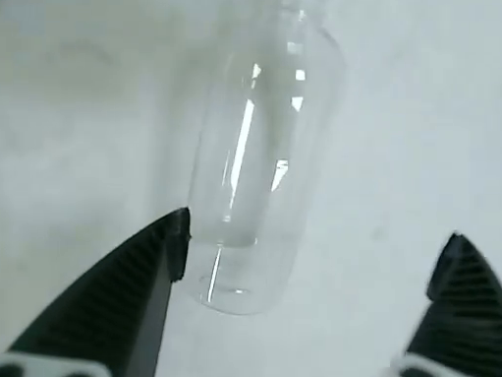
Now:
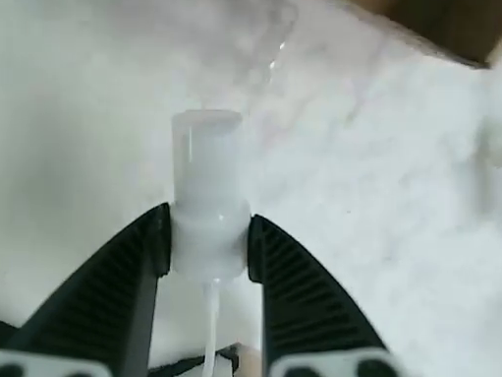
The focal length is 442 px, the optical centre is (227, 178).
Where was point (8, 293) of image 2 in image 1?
out of view
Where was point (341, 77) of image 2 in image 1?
out of view
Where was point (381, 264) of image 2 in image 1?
out of view
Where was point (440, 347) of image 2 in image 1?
[21, 201]
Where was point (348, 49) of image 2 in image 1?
out of view
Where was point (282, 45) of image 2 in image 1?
out of view
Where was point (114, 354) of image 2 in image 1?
on the gripper
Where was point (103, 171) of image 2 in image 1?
out of view
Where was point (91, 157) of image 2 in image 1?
out of view
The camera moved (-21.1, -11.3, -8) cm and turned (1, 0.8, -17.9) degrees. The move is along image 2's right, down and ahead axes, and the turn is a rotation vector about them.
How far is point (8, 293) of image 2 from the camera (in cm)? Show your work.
Same point in image 1: out of view, so can't triangulate
Depth by eye ≈ 26.7 cm
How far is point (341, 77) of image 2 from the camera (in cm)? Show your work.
Same point in image 1: out of view, so can't triangulate
Depth by eye ≈ 21.5 cm
